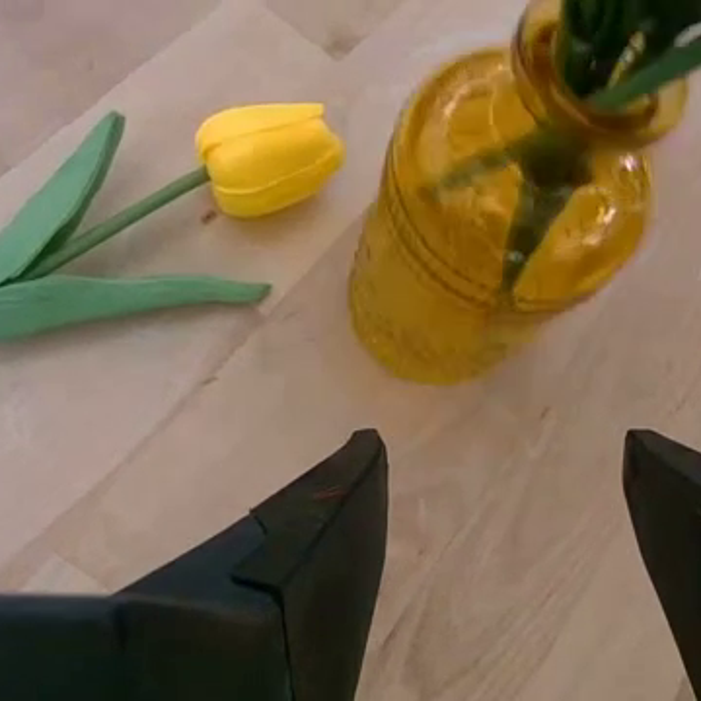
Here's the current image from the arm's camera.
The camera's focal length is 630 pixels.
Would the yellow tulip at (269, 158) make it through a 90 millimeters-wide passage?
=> Yes
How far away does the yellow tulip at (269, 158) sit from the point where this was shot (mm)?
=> It's 195 millimeters away.
